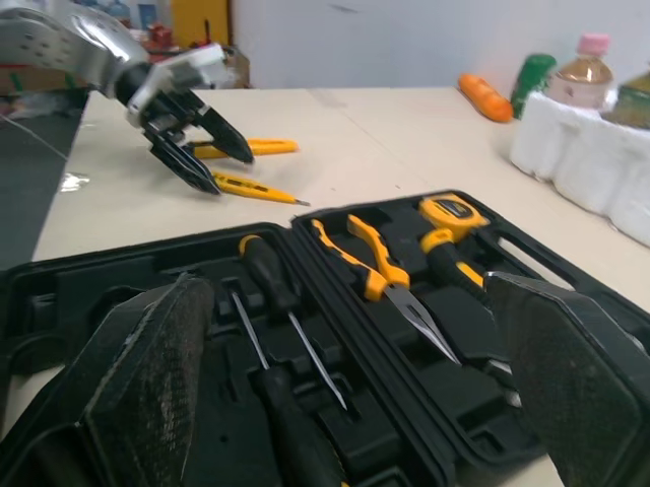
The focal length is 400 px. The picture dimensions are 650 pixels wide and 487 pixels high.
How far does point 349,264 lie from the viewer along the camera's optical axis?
284mm

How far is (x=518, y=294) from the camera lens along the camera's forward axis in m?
0.084

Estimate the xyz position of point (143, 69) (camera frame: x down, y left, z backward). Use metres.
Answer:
(-0.167, 0.172, -0.375)

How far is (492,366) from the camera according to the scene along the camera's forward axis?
8.63 inches

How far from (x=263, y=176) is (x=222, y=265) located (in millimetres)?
184

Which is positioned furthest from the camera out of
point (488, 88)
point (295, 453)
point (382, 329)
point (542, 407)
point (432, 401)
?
point (488, 88)

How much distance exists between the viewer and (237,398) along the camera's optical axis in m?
0.201

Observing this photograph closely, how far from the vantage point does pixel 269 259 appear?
0.283 m

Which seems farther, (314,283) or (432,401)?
(314,283)

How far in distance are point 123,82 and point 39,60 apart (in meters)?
0.072

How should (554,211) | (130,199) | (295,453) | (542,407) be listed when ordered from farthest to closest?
(554,211)
(130,199)
(295,453)
(542,407)

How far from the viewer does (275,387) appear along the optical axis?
20.4 centimetres

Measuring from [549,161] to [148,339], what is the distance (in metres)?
0.534

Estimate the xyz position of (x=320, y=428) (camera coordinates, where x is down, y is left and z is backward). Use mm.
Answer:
(88, 2, -191)

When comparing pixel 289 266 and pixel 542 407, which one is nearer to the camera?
pixel 542 407

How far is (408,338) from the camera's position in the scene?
24.0 cm

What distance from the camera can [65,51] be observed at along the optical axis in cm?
35.5

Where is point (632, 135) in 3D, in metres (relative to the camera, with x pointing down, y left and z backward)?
(-0.111, -0.310, -0.397)

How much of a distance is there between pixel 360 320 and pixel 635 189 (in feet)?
1.148

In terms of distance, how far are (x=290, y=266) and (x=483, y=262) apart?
0.490ft

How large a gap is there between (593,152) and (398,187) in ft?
0.711

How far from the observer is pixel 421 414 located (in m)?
0.193

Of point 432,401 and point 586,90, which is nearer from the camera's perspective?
point 432,401
